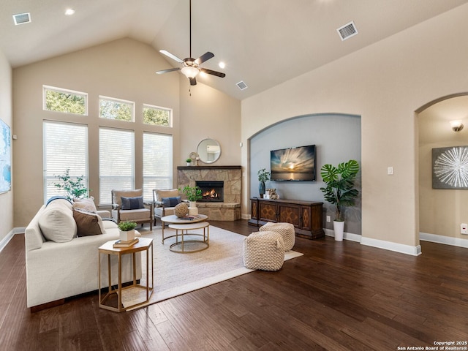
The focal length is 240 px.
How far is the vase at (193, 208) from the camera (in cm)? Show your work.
Edges: (193, 201), (193, 215)
Actual span ≈ 27.2 cm
Span in the image = 215 - 201 = 14 px
Depth = focal length * actual span / span in the image = 240 * 27.2 / 14 = 466.3 cm
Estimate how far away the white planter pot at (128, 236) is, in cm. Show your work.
Edges: (119, 235), (135, 235)
Actual span ≈ 15.9 cm
Span in the image = 135 - 119 = 16 px
Depth = focal length * actual span / span in the image = 240 * 15.9 / 16 = 238.5 cm
